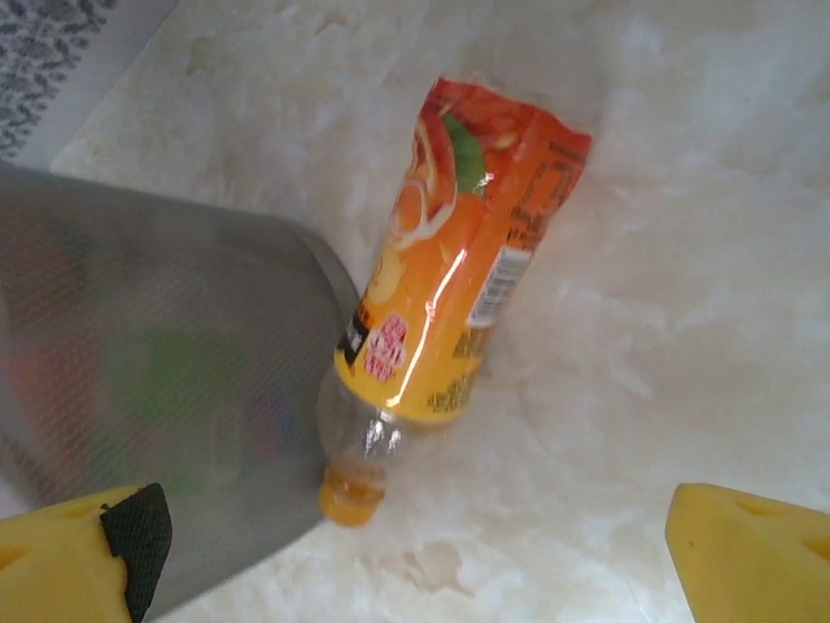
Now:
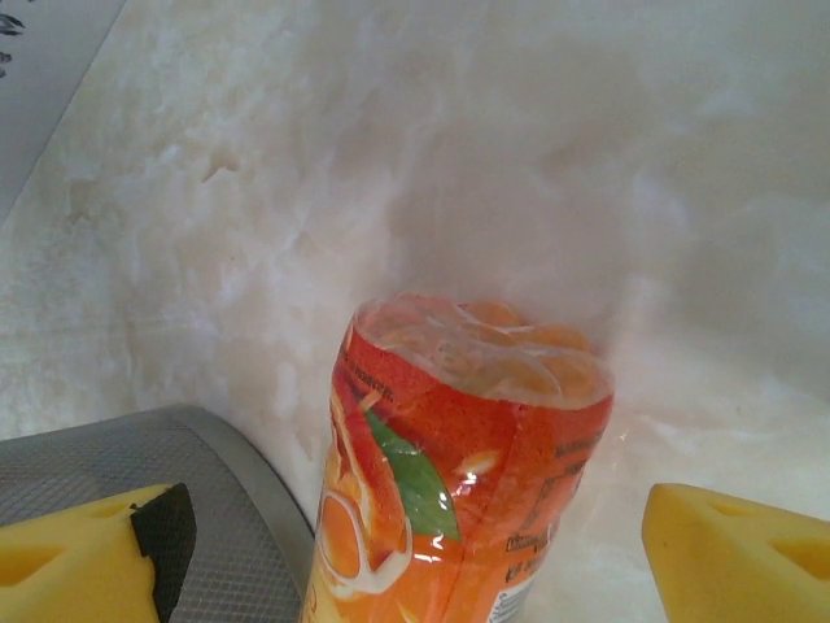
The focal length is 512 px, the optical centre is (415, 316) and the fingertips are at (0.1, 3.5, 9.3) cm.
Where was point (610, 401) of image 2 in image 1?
[588, 141]
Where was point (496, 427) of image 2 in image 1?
[518, 118]
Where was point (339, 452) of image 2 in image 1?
[417, 154]
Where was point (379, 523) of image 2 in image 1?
[438, 187]
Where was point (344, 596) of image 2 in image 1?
[405, 246]
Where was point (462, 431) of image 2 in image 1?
[498, 118]
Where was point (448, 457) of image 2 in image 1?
[487, 135]
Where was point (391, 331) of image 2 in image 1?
[462, 78]
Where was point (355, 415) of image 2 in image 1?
[435, 121]
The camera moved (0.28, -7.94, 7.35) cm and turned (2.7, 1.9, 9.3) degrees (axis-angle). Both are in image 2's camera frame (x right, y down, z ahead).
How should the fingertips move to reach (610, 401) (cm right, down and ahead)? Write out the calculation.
Same point in image 1: (588, 141)
Lens distortion: small
With the camera's turn undone = (588, 141) rotated by (-2.7, -1.9, -9.3) degrees = (539, 145)
Disparity in y = 145 - 401 = -256 px
Pixels from centre = 145 - 316 = -171 px
Depth = (focal length * move down - pixels from centre * move ahead) / disparity = (512 * (-7.94) - (-171) * 7.35) / (-256) = (-4065.28 - (-1256.85)) / (-256) = -2808.43 / (-256) = 11.0 cm
Right of the camera = (x - centre x) * depth / focal length = (610 - 415) * 11.0 / 512 = 4.2 cm
Down from the camera = (y - centre y) * depth / focal length = (401 - 316) * 11.0 / 512 = 1.8 cm
From the fingertips = (right, down, depth) - fingertips = (4.2, 1.8, 11.0) - (0.1, 3.5, 9.3) = (4.1, -1.7, 1.7) cm
Would closing now pinch that exact spot? no
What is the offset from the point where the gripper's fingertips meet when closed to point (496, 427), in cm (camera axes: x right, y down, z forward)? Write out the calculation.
Same point in image 1: (518, 118)
Lens distortion: small
With the camera's turn undone = (518, 118) rotated by (-2.7, -1.9, -9.3) degrees = (468, 134)
Disparity in y = 134 - 427 = -293 px
Pixels from centre = 134 - 316 = -182 px
Depth = (focal length * move down - pixels from centre * move ahead) / disparity = (512 * (-7.94) - (-182) * 7.35) / (-293) = (-4065.28 - (-1337.7)) / (-293) = -2727.58 / (-293) = 9.3 cm
Right of the camera = (x - centre x) * depth / focal length = (496 - 415) * 9.3 / 512 = 1.5 cm
Down from the camera = (y - centre y) * depth / focal length = (427 - 316) * 9.3 / 512 = 2.0 cm
From the fingertips = (right, down, depth) - fingertips = (1.5, 2.0, 9.3) - (0.1, 3.5, 9.3) = (1.4, -1.5, 0.0) cm
Would closing now pinch that exact spot? maybe
